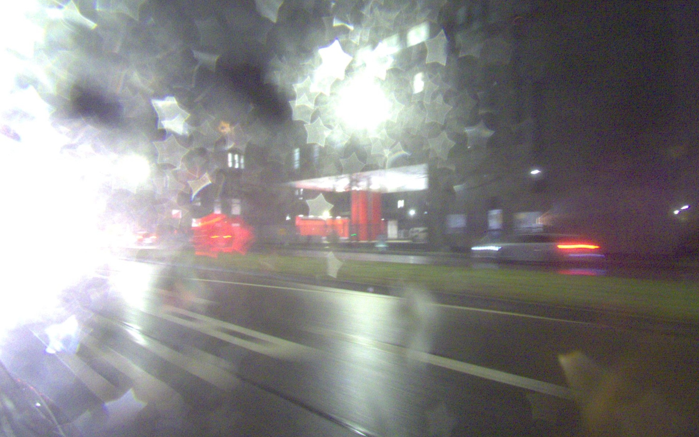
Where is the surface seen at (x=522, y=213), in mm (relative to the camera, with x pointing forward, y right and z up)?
(27565, 12469, 344)

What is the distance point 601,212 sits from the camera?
24420 millimetres

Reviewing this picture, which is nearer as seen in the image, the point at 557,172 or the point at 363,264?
the point at 363,264

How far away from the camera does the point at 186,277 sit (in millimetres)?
11689

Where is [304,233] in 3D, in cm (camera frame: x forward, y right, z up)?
(4318, -514, -168)

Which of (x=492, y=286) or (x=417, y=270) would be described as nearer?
(x=492, y=286)

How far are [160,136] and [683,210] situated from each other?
240ft

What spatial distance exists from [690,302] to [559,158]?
72.5ft

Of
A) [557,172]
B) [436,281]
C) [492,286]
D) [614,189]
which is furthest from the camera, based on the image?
[557,172]

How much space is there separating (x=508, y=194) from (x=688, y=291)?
2186cm

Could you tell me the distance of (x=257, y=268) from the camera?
11.9 metres

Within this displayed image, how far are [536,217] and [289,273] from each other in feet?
72.4

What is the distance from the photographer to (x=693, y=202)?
70.7ft

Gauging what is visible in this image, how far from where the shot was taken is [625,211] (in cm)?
2358

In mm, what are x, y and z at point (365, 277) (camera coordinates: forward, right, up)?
(9704, 402, -1464)

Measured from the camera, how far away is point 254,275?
11.3 meters

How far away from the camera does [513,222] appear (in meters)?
28.0

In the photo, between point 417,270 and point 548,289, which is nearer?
point 548,289

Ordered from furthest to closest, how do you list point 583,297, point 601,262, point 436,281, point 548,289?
point 601,262 > point 436,281 > point 548,289 > point 583,297

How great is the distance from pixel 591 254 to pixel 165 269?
657 inches

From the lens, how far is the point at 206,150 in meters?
64.3

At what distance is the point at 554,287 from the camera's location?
8109mm

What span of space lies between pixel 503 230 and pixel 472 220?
2.50 metres
